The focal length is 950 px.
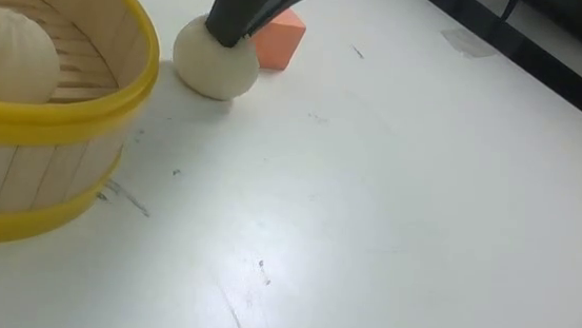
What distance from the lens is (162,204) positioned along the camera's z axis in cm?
46.9

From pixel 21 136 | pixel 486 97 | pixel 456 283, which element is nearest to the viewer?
pixel 21 136

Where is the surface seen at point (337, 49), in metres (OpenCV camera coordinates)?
(0.037, -0.092, 0.773)

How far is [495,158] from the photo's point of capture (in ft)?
2.435

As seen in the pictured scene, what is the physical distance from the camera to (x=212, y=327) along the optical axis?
1.346ft

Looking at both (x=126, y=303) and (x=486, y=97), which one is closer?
(x=126, y=303)

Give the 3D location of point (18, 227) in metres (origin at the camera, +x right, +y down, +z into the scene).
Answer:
(-0.114, 0.026, 0.388)

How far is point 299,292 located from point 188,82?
0.168 metres

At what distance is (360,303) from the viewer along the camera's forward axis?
19.10 inches

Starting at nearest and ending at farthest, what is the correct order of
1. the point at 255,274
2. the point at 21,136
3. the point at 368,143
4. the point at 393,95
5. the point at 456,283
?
the point at 21,136 → the point at 255,274 → the point at 456,283 → the point at 368,143 → the point at 393,95

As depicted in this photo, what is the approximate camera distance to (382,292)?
0.505m

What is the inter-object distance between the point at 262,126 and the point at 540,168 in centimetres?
28.1

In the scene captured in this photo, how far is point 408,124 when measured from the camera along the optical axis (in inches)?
28.09

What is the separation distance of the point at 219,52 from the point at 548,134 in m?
0.393

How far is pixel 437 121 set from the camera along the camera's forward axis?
29.30 inches

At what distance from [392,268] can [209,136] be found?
128 mm

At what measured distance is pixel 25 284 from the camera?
0.374 m

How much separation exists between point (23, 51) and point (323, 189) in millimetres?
222

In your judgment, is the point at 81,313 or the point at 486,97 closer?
the point at 81,313

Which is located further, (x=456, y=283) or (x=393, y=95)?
(x=393, y=95)

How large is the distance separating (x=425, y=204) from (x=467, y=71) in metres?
0.300

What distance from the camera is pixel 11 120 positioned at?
0.349 m

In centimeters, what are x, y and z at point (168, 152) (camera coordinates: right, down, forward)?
(-6.6, -0.6, 51.3)
